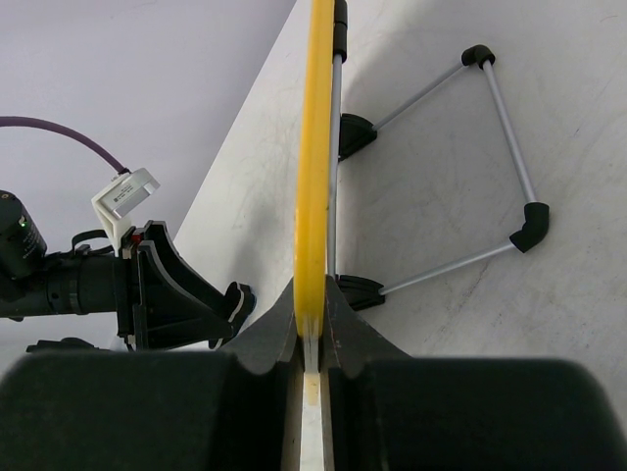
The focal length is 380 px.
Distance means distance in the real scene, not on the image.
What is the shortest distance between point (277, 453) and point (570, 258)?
166 mm

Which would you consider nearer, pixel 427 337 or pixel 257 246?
pixel 427 337

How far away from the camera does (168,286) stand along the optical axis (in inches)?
13.36

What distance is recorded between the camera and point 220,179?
0.647 metres

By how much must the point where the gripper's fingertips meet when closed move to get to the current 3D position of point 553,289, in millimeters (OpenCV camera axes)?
(112, 5, 26)

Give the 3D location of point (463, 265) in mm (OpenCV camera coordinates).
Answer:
(85, 14, 217)

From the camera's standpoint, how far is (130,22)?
2.030ft

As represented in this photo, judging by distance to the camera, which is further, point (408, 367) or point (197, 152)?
point (197, 152)

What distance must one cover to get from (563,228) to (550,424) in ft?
0.603

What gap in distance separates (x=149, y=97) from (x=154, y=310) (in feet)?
1.578

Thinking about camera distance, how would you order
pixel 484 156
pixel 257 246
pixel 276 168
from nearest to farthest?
pixel 484 156
pixel 257 246
pixel 276 168

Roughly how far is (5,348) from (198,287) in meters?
0.641

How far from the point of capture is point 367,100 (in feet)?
1.180

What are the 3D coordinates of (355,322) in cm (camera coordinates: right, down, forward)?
(1.0, 2.1, 9.7)

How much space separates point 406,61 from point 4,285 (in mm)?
383

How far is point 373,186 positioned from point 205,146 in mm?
526

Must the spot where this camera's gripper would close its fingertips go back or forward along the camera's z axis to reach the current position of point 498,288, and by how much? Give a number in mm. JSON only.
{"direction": "forward", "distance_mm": 47}

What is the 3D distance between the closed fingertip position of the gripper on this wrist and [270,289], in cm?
24.0

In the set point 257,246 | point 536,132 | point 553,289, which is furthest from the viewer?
point 257,246

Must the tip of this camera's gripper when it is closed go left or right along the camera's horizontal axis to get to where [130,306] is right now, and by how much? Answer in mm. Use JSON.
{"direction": "left", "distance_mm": 161}

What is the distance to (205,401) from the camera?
34 millimetres

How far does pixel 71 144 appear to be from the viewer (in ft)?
2.149

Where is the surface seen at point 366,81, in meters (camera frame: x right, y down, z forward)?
(0.051, -0.156, 0.374)

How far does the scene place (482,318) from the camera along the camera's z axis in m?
0.198

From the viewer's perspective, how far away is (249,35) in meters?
0.695

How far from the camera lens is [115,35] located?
2.026 feet

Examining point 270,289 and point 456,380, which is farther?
point 270,289
